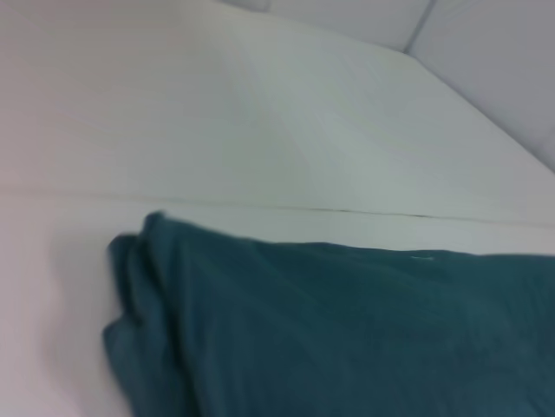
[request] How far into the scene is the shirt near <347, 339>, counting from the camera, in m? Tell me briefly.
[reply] From the viewpoint of this photo, the shirt near <347, 339> is 0.353 metres away.
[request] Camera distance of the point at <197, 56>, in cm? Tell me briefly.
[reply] The point at <197, 56> lies at roughly 68.1 centimetres from the camera.
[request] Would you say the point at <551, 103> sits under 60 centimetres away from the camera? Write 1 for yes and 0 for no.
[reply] 0
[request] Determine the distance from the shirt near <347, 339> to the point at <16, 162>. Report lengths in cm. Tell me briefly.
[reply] The 3D distance between the shirt near <347, 339> and the point at <16, 162> comes to 26.0 centimetres.
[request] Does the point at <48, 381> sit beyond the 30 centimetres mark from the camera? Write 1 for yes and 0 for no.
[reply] 0
